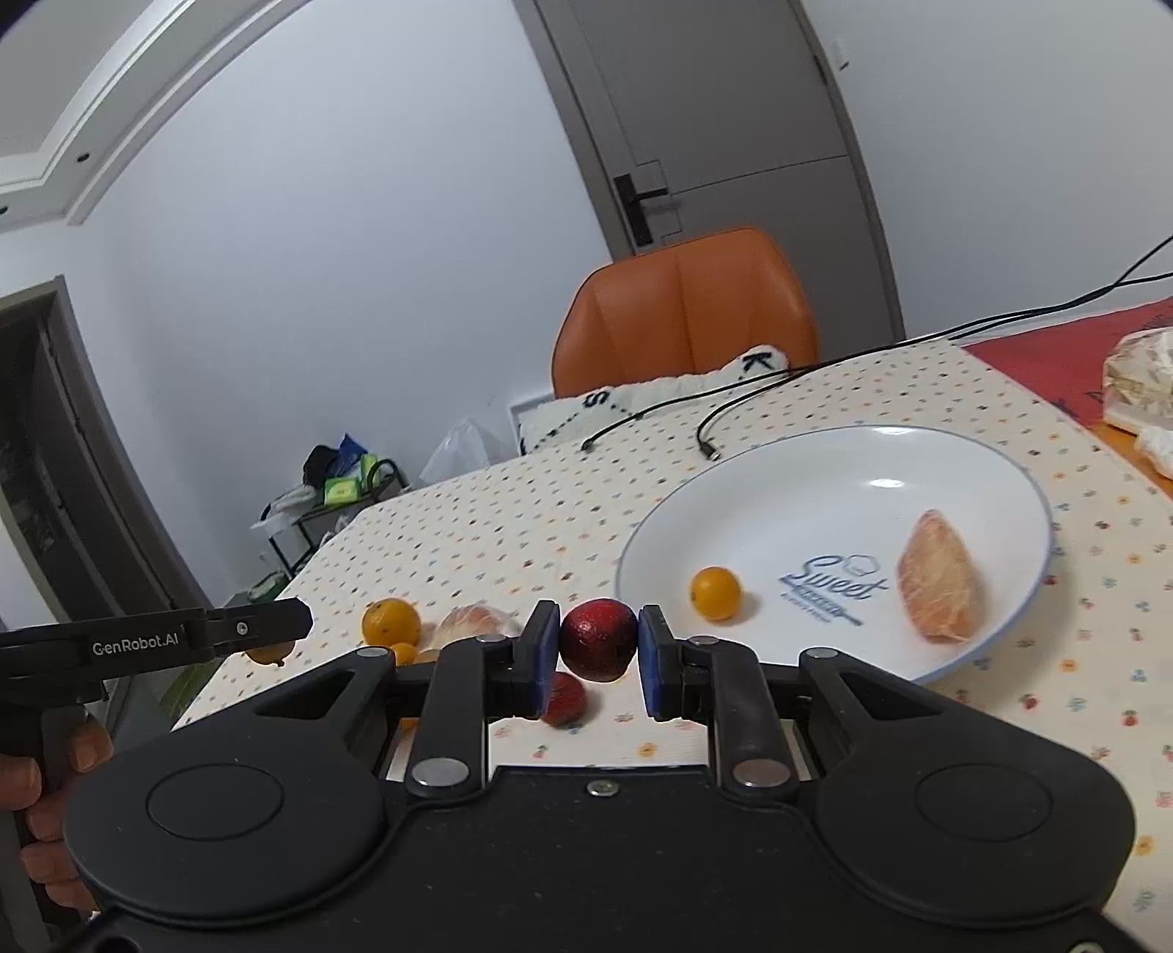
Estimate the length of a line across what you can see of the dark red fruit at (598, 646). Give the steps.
True span ≈ 2.0 cm
Opposite edges: (598, 599), (598, 681)
Apparent span = 681 − 599 = 82 px
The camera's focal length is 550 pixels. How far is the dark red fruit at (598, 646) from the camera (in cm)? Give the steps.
Distance from the camera = focal length × true span / apparent span = 550 × 2.0 / 82 = 13.4 cm
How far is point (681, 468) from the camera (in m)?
0.44
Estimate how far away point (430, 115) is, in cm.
145.1
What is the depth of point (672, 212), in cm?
154.5
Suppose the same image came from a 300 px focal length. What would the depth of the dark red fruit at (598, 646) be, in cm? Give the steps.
Distance from the camera = focal length × true span / apparent span = 300 × 2.0 / 82 = 7.3 cm
